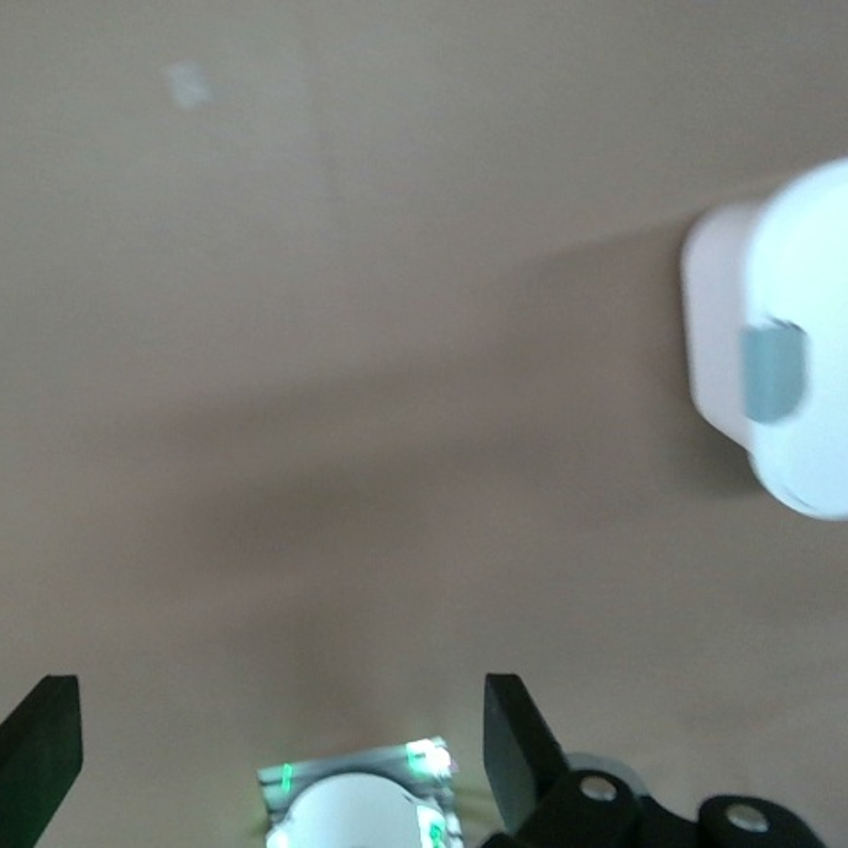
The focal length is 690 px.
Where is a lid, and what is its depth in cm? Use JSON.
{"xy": [818, 248], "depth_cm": 41.5}
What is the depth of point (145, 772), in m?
0.704
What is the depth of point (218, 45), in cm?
49.4
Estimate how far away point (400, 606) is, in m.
0.648
